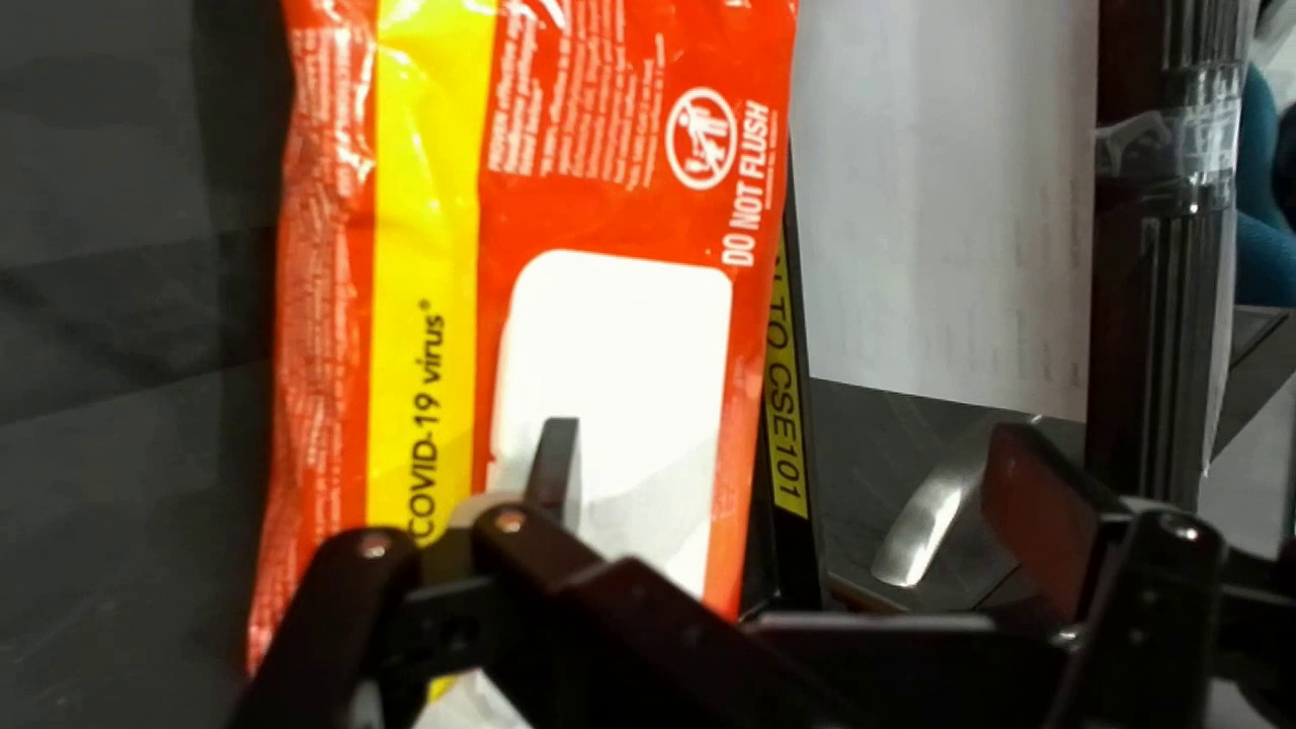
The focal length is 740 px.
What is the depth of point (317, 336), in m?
0.155
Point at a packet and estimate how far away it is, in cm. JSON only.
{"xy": [547, 228], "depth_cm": 16.5}
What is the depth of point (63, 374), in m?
0.158
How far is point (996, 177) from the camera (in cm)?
29.3
